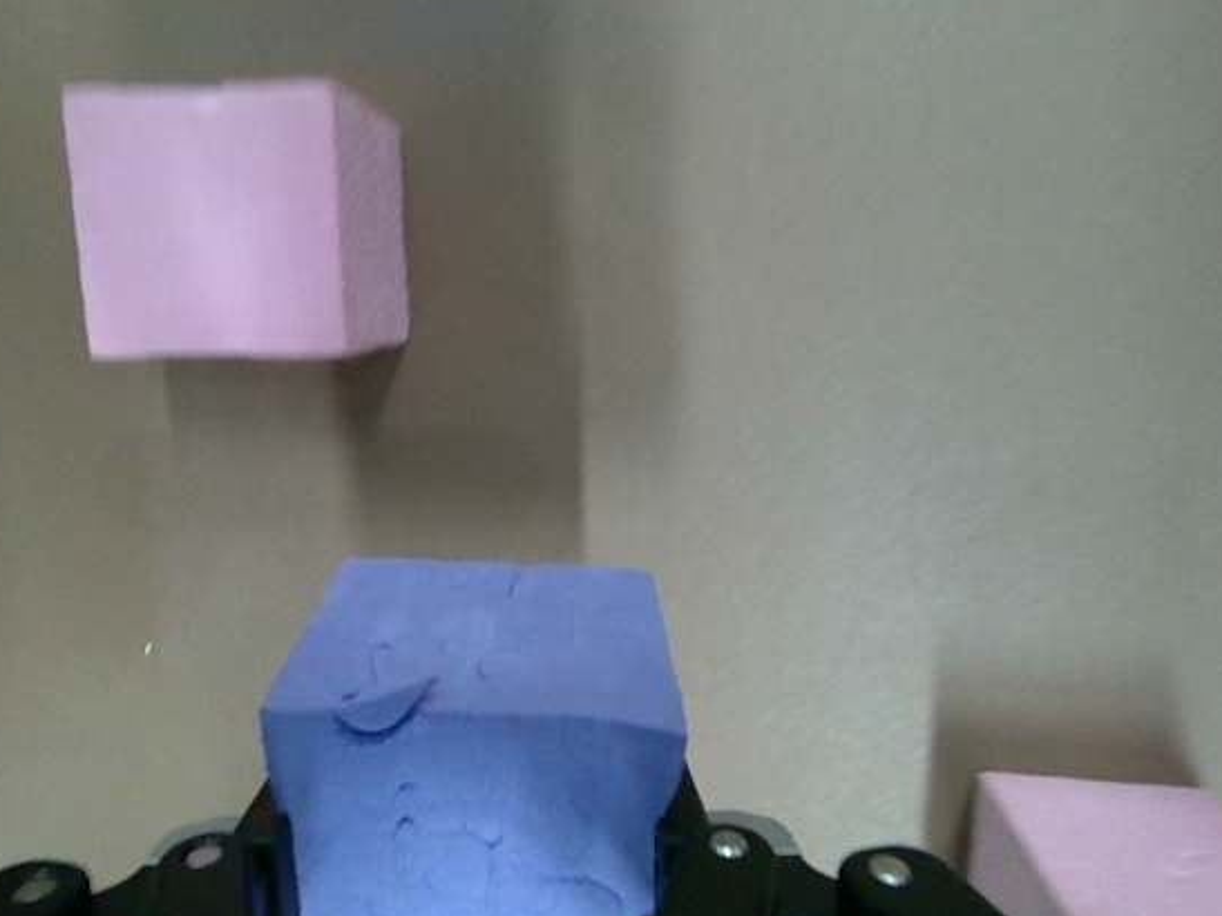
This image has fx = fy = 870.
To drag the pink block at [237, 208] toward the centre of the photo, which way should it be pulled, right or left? right
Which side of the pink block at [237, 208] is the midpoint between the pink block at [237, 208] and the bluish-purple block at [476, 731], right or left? right
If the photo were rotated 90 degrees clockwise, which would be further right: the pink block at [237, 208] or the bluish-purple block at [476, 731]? the pink block
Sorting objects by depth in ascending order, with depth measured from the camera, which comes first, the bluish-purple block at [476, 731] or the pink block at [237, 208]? the bluish-purple block
